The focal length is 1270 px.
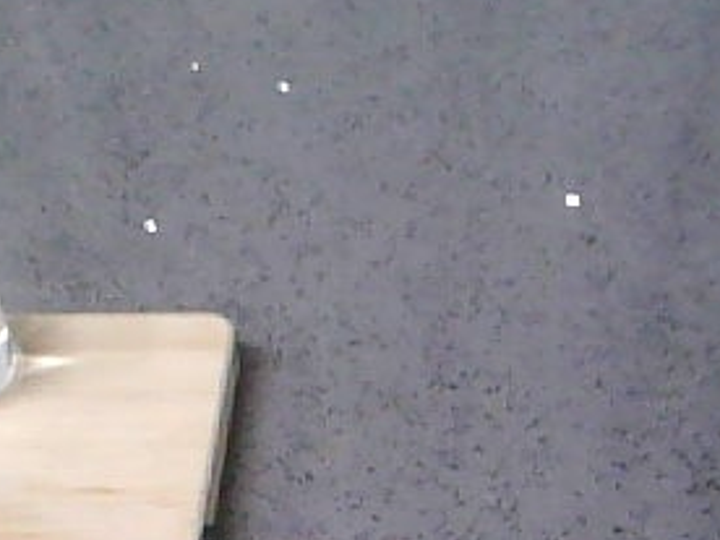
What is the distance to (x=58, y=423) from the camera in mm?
368

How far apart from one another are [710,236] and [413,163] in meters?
0.11

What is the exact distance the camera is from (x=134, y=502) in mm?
344

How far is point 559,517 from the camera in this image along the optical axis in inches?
14.03

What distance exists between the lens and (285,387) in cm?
40.1

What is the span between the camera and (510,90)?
1.726 feet

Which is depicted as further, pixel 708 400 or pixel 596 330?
pixel 596 330

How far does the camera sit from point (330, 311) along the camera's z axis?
1.399 feet

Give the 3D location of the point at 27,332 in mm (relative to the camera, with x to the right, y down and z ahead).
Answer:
(-103, 20, 398)

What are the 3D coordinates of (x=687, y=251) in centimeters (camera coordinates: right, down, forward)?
(11.4, -0.6, 44.2)

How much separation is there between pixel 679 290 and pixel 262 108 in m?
0.19

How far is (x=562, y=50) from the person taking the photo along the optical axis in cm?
54.8

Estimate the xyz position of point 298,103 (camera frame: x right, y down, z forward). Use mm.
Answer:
(-25, -68, 524)

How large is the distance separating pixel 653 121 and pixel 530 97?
0.165 feet

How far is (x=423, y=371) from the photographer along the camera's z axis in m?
0.40

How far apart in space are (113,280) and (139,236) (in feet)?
0.08

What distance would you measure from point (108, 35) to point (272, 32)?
73mm

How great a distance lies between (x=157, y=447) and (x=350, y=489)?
5.7 cm

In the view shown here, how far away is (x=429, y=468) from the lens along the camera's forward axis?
0.37 meters
